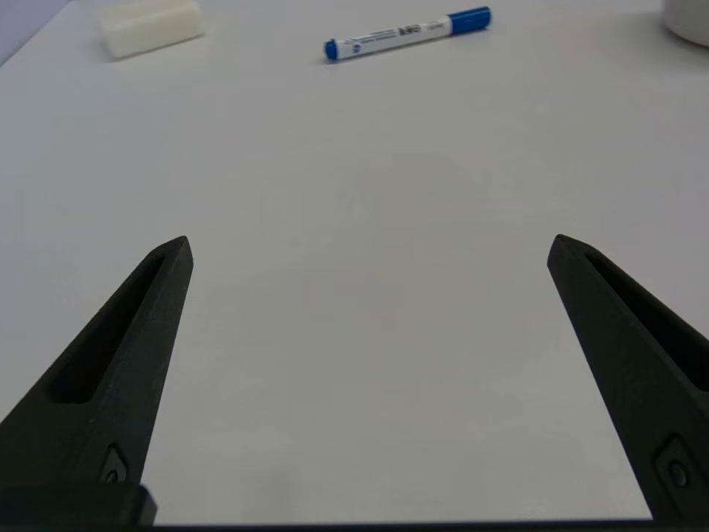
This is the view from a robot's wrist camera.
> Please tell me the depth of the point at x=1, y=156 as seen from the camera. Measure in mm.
About 319 mm
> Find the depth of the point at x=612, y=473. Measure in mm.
About 161 mm
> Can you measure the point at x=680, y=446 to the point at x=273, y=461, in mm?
About 131 mm
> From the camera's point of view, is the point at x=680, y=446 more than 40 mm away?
Yes
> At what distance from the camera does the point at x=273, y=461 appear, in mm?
About 170 mm
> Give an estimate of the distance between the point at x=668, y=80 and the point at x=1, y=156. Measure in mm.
About 464 mm
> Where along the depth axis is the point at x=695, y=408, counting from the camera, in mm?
About 73 mm
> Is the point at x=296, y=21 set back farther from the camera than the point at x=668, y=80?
Yes
